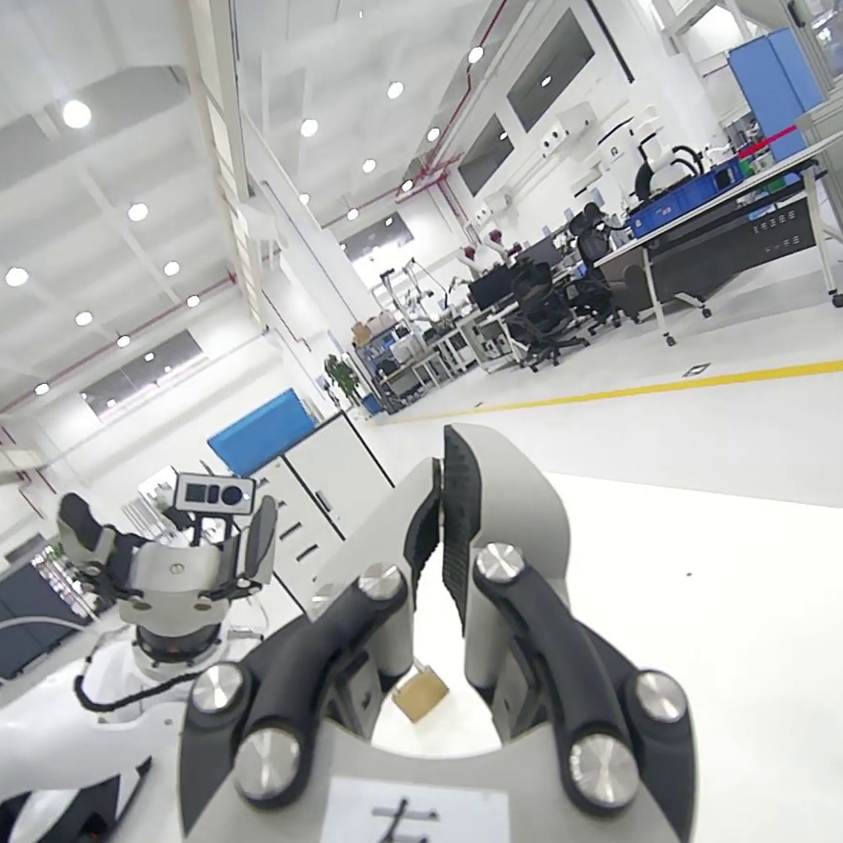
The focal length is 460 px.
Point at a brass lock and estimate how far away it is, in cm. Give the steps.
Location: (419, 692)
Opposite edges: (399, 708), (435, 672)
Size in pixels = √((435 − 399)² + (708 − 672)²) = 51 px
Actual size ≈ 4.7 cm
Depth = focal length × actual size / size in pixels = 460 × 4.7 / 51 = 42.4 cm
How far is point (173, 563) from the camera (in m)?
0.319
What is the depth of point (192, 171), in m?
4.593
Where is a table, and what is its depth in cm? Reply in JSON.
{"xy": [755, 644], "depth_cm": 30.1}
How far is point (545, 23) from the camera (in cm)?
509.8
